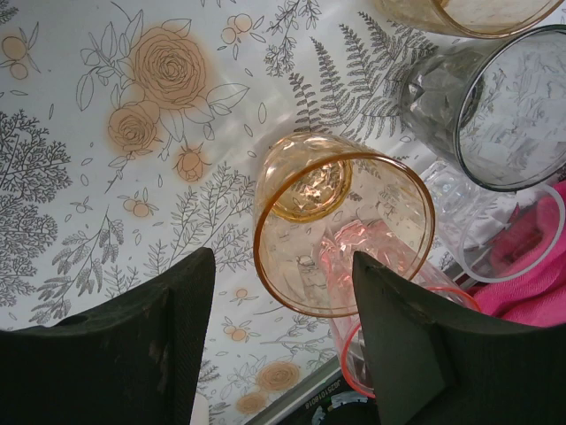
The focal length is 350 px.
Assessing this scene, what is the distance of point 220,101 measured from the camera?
205 millimetres

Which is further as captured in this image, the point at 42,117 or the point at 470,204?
the point at 470,204

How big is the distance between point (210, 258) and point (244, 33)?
0.131m

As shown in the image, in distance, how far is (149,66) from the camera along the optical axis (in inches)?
7.55

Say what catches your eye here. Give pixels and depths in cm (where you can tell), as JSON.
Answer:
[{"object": "tabletop", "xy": [87, 133], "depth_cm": 20.2}, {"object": "pink glass", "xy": [341, 266]}, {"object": "grey glass", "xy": [495, 105]}, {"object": "upright amber glass", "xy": [345, 221]}]

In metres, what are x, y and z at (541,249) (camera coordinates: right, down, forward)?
(0.191, 0.026, 0.249)

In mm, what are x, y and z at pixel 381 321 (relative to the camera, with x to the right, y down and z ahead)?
(30, 32, 103)

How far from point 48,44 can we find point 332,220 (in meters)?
0.198

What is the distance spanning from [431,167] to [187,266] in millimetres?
196

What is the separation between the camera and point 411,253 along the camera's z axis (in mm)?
168

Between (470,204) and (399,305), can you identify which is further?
(470,204)

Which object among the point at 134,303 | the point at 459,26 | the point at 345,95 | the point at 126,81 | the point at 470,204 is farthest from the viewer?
the point at 470,204

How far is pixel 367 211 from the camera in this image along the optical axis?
9.81 inches

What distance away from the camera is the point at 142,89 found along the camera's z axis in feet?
0.644

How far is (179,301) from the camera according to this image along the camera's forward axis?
0.096 meters

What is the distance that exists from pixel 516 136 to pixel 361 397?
0.255 m

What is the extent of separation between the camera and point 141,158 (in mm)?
212

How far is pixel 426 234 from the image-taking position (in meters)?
0.159
